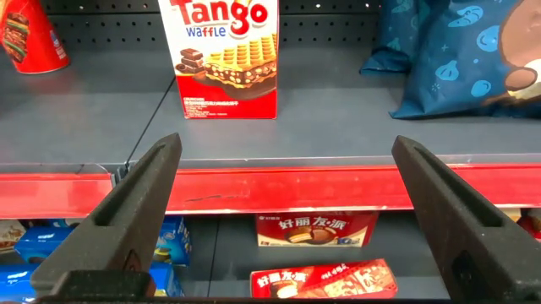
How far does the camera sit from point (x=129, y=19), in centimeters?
approx. 47.4 centimeters
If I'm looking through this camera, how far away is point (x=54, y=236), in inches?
approx. 22.1 inches
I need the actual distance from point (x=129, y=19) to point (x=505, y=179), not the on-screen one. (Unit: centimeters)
approx. 57.2 centimeters
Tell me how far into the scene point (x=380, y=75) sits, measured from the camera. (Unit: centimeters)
approx. 39.6 centimeters
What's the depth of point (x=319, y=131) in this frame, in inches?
approx. 11.4 inches
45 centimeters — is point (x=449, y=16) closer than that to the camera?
yep
